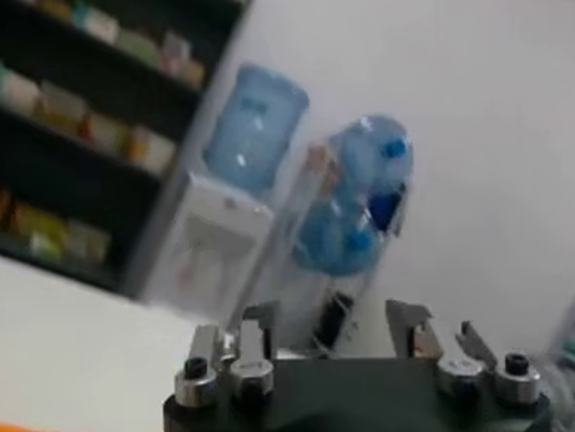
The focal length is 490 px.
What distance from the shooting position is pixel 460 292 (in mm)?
2265

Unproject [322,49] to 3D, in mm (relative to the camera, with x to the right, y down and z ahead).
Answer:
(140, -649, 1865)

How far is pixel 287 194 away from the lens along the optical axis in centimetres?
194.4

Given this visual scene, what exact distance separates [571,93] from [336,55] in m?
1.15

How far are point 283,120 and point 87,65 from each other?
2.387 feet

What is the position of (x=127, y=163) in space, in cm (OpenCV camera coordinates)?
(-49.7, -16.5, 154.3)

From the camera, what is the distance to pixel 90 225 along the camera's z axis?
1.76 metres

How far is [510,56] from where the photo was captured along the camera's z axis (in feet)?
6.67

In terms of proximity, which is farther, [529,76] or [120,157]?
[529,76]

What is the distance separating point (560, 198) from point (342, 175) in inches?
49.64

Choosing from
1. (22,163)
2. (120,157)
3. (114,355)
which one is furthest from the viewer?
(22,163)

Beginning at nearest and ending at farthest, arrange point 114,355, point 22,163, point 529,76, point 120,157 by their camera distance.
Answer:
1. point 114,355
2. point 120,157
3. point 22,163
4. point 529,76

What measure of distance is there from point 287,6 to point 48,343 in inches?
64.83

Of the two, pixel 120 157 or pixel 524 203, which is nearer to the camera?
pixel 120 157

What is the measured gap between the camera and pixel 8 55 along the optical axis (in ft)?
5.44

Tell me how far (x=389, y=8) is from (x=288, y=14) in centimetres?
41.2

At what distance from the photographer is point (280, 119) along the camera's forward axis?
62.54 inches

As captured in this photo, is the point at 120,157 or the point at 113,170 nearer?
the point at 120,157

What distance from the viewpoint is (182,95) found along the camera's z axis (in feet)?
5.87

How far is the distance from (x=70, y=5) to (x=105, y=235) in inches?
30.97

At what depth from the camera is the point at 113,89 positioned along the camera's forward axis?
5.759ft

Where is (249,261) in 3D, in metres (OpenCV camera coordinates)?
(-0.124, 0.147, 1.620)

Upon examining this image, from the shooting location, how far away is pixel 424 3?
190.2cm
